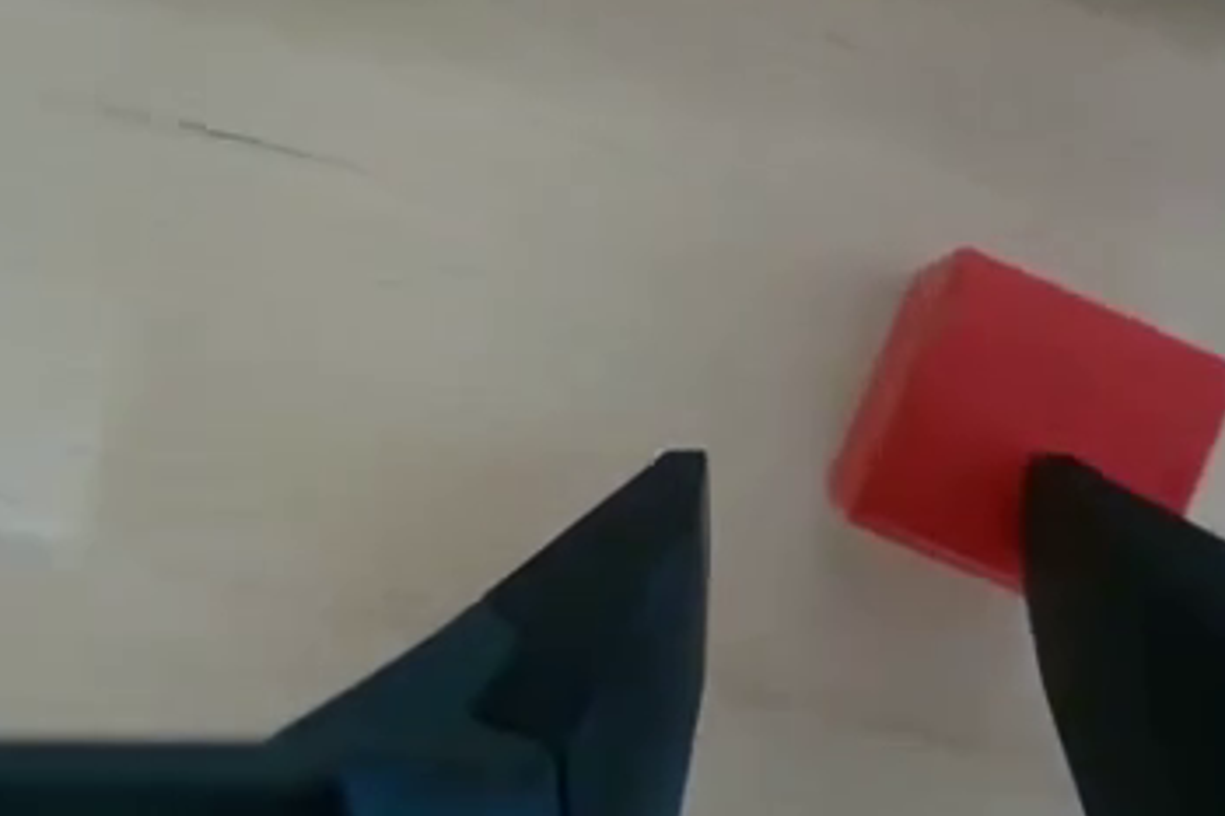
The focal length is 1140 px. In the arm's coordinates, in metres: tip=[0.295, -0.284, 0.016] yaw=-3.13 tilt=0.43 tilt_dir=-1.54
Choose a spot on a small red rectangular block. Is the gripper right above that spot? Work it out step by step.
Small red rectangular block: pixel (1027, 376)
Spot straight below the gripper: (865, 492)
Offset right in the picture ≈ 0.016 m
Offset up in the picture ≈ 0.012 m
Picture right, in the arm's axes = (cos(yaw), sin(yaw)) = (cos(-3.13), sin(-3.13)) = (-1.000, -0.012)
Picture up, in the arm's axes = (-sin(yaw), cos(yaw)) = (0.012, -1.000)
Move = offset right × picture right + offset up × picture up = 0.016 × (-1.000, -0.012) + 0.012 × (0.012, -1.000) = (-0.016, -0.012) m
New position = tip + move = (0.295, -0.284) + (-0.016, -0.012) = (0.279, -0.296) m
Length of the move = √((-0.016)² + (-0.012)²) = 0.02000 m
Lined up (within 0.02 m)? 0.02000 ≥ 0.02, so no
